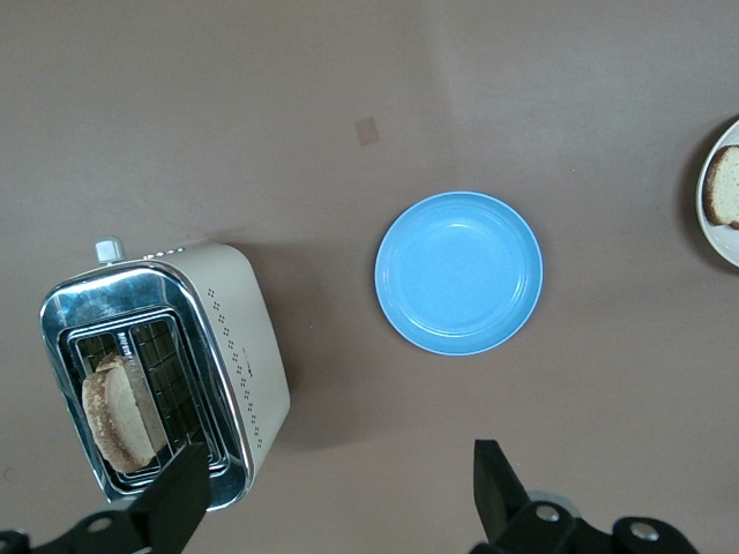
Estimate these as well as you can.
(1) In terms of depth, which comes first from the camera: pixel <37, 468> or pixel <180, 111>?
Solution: pixel <180, 111>
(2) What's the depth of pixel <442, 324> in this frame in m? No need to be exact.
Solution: Close to 0.56 metres.
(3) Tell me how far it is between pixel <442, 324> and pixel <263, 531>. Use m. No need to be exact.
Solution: Estimated: 0.40 metres.
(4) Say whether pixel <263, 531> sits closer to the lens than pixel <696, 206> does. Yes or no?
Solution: no
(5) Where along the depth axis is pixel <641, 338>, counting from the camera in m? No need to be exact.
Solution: Somewhere near 0.56 metres.
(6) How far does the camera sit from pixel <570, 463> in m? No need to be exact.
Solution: Approximately 0.60 metres.
